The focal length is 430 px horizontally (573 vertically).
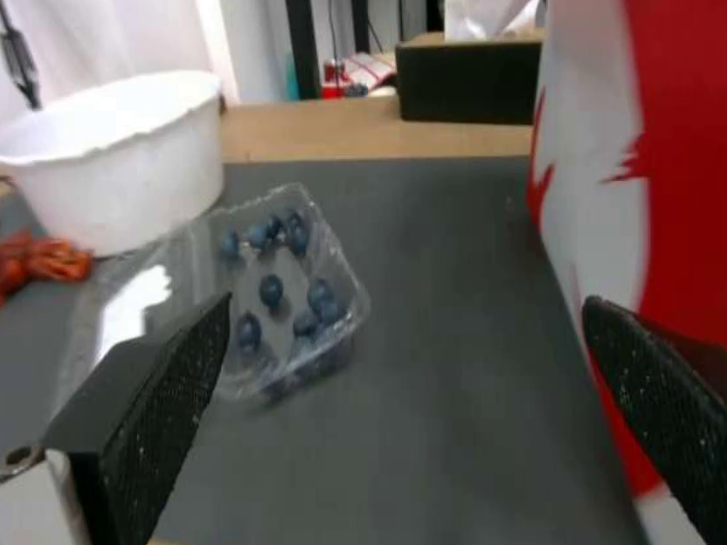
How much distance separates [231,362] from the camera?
0.30m

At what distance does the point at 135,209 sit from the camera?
1.345 feet

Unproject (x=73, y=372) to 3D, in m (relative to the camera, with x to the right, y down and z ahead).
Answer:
(-0.220, 0.057, 0.316)

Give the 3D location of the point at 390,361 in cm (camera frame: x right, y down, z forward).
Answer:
(1.8, 4.6, 28.7)

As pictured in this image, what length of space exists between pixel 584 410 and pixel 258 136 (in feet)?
1.78

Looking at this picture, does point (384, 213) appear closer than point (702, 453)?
No

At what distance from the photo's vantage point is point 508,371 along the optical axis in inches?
10.51

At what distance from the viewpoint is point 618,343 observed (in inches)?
3.94

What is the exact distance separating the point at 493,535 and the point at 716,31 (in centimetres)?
17.1

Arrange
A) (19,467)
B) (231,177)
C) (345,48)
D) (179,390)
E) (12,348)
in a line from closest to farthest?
(19,467), (179,390), (12,348), (231,177), (345,48)

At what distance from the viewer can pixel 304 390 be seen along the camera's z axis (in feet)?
0.91

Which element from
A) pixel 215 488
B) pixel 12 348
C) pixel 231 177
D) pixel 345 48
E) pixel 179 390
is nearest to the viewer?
pixel 179 390

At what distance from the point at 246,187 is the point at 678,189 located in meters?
0.45

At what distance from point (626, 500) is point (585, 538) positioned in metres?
0.03

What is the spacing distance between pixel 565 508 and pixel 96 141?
59.0 centimetres

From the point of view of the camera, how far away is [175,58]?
2.375ft

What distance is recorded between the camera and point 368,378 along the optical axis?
278 mm

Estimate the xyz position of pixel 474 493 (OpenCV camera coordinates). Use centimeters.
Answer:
(5.7, 8.6, 21.3)

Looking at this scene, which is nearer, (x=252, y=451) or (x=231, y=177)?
(x=252, y=451)

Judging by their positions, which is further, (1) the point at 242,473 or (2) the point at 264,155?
(2) the point at 264,155

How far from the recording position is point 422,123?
604mm

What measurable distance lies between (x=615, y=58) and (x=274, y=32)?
85.6 centimetres

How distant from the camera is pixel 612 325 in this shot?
4.03 inches
